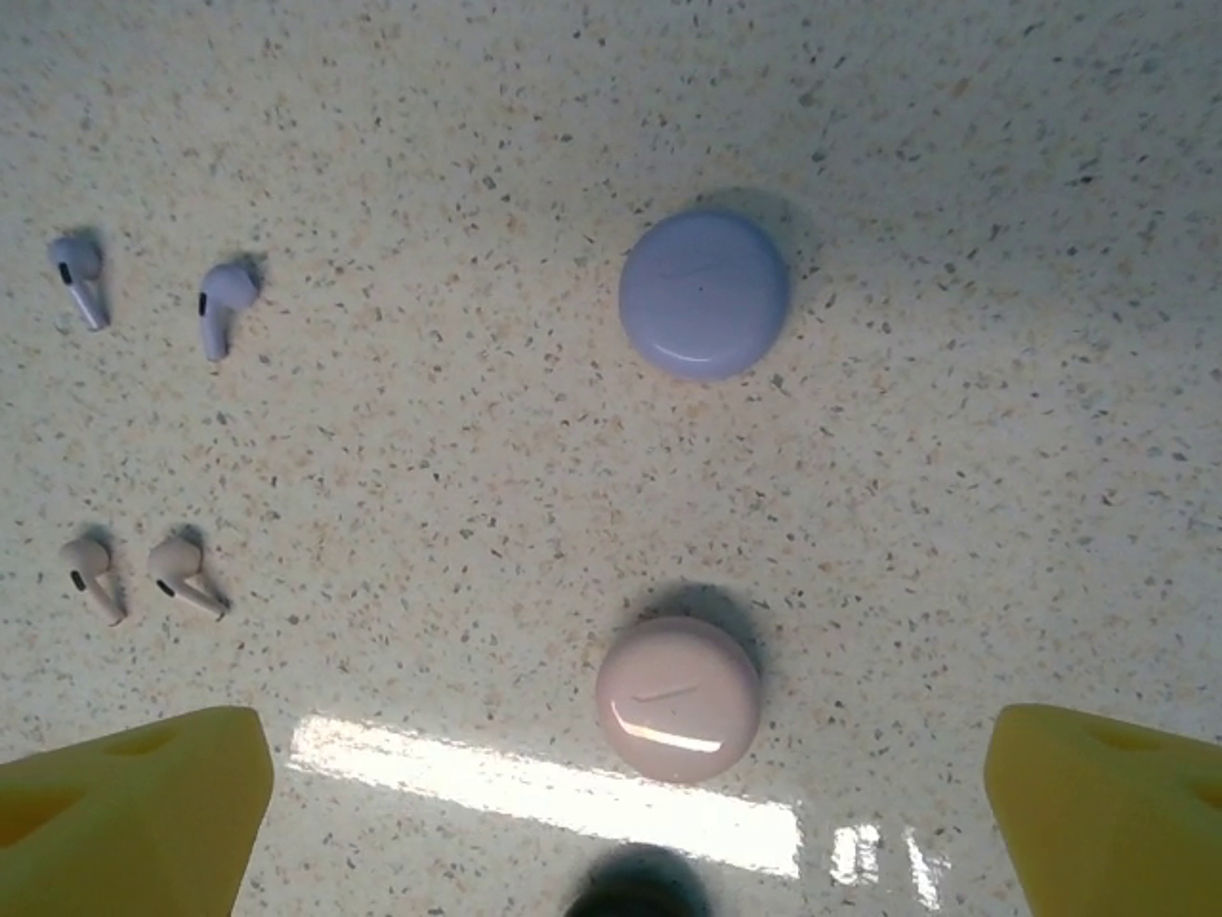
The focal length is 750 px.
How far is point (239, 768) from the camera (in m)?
0.088
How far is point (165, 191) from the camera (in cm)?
26.0
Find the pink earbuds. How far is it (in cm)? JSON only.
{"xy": [186, 574], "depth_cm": 25.8}
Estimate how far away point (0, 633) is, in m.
0.279
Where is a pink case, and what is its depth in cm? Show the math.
Position in the image: (678, 700)
Endpoints: (596, 700), (760, 700)
Span in pixels = 760 - 596 = 164 px
True span: about 4.8 cm
Depth = focal length * true span / span in pixels = 750 * 4.8 / 164 = 22.0 cm
